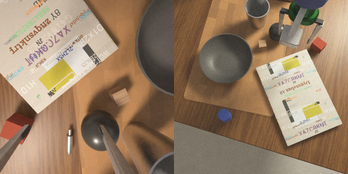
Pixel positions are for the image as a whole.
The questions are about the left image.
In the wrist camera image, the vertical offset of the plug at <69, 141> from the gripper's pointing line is 0.06 m down.
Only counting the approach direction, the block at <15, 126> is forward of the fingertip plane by 0.04 m.
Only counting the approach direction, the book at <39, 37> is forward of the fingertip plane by 0.06 m.
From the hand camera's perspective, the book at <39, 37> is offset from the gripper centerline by 0.11 m up.
